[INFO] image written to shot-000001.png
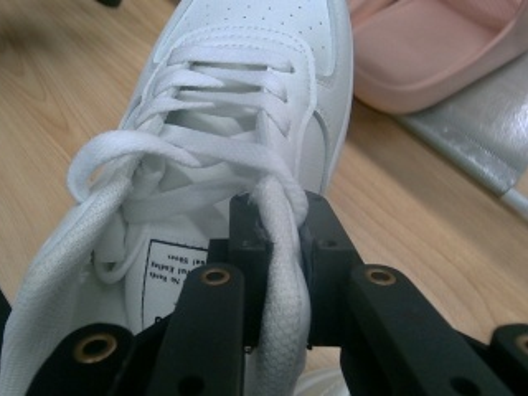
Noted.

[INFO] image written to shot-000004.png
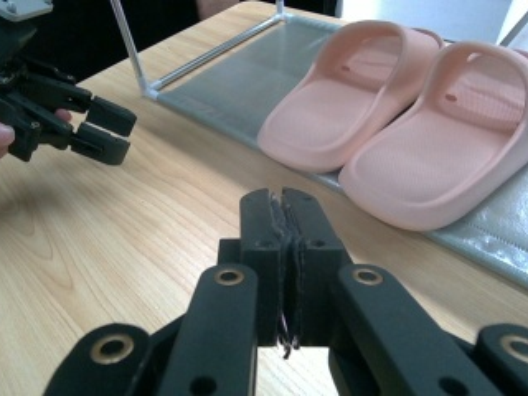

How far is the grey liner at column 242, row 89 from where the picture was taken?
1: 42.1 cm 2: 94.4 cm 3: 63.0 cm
1
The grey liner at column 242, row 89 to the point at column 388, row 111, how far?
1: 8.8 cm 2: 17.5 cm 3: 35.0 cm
2
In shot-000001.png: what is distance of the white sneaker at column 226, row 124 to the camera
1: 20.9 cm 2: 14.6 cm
2
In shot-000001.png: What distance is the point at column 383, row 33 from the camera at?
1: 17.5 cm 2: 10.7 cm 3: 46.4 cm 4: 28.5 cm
4
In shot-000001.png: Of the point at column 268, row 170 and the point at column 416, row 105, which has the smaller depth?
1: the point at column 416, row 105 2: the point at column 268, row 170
2
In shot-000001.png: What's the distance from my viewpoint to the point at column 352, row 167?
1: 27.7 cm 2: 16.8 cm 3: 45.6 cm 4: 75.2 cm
1
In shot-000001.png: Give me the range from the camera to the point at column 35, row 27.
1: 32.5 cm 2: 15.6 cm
1
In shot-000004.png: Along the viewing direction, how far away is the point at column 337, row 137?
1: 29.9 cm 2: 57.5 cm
1
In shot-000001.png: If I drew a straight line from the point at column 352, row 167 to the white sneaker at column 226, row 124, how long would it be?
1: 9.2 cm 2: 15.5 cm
2
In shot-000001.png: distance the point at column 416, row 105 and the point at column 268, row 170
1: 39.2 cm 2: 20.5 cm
2
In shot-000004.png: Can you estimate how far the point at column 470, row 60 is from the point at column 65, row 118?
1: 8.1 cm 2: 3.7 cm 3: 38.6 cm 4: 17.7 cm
3
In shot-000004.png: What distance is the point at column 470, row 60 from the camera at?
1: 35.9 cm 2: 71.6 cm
1
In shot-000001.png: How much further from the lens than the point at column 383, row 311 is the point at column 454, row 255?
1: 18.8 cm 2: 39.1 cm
1
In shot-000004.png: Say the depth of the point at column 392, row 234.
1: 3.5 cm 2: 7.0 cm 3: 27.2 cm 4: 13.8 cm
3
